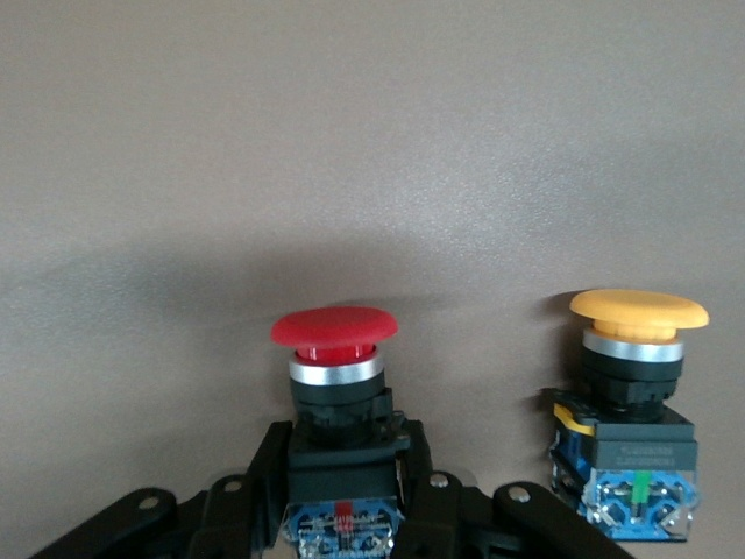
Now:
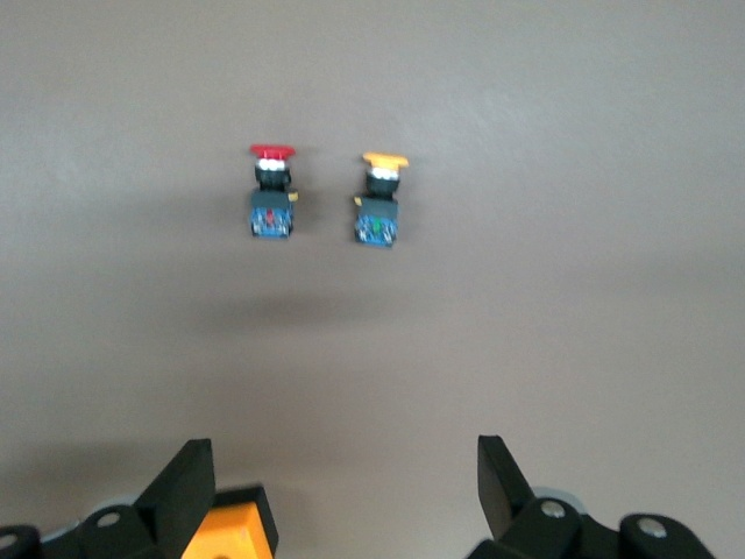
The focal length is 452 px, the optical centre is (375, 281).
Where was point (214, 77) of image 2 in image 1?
[171, 162]
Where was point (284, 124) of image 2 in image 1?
[351, 251]
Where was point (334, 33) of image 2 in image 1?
[454, 28]
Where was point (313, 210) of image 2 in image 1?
[438, 445]
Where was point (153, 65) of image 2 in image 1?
[16, 153]
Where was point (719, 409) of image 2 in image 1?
out of view
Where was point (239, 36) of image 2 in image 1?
[224, 61]
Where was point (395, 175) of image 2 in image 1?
[670, 349]
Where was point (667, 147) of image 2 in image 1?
out of view
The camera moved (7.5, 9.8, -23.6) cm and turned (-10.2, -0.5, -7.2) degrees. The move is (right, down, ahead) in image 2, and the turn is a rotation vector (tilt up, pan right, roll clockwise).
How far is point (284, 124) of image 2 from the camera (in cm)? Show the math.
In image 1: (351, 251)
Lens distortion: small
Without the rotation = (351, 251) rotated by (10.2, 0.5, 7.2) degrees = (364, 166)
Shift in x = 364 − 284 = 80 px
Pixels from centre = 364 − 375 = -11 px
Depth = (focal length × move right − pixels from centre × move ahead) ÷ shift = (452 × 7.5 − (-11) × (-23.6)) ÷ 80 = (3390 − 259.6) ÷ 80 = 3130.4 ÷ 80 = 39.1 cm
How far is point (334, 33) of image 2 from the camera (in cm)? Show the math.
In image 1: (454, 28)
Lens distortion: small
Without the rotation = (454, 28) rotated by (10.2, 0.5, 7.2) degrees = (509, -77)
Shift in x = 509 − 334 = 175 px
Pixels from centre = 509 − 375 = 134 px
Depth = (focal length × move right − pixels from centre × move ahead) ÷ shift = (452 × 7.5 − 134 × (-23.6)) ÷ 175 = (3390 − (-3162.4)) ÷ 175 = 6552.4 ÷ 175 = 37.4 cm
